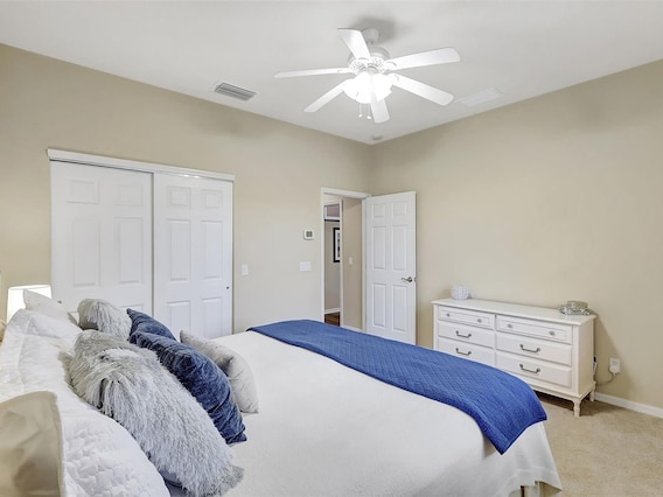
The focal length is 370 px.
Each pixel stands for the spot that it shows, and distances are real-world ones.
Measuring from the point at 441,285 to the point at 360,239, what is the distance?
1442 millimetres

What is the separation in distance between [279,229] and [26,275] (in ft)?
7.46

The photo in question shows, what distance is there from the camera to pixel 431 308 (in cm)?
444

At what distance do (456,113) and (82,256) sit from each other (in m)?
3.85

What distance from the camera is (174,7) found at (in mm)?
2229

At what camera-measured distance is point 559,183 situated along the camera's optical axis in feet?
11.1

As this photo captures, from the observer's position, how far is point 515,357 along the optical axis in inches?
128

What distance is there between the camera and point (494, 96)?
11.4 ft

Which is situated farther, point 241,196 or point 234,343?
point 241,196

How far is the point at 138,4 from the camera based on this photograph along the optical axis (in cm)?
221

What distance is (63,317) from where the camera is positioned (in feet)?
6.08

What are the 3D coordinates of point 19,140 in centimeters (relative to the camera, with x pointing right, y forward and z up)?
(-232, 276, 80)

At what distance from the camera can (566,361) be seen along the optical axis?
116 inches

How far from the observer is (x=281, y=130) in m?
4.24

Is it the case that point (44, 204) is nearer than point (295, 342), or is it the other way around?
point (295, 342)

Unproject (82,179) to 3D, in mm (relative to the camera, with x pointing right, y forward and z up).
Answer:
(-2036, 3025, 568)

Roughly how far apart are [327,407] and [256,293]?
2.67m

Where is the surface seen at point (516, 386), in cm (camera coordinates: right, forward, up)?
(89, 174, -66)

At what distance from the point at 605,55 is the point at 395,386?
2.95m

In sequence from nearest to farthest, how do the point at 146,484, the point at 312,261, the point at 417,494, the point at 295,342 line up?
the point at 146,484 → the point at 417,494 → the point at 295,342 → the point at 312,261

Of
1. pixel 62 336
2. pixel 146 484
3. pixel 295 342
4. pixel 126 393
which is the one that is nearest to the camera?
pixel 146 484

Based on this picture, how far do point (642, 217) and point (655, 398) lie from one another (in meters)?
1.45

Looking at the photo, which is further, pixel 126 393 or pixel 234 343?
pixel 234 343
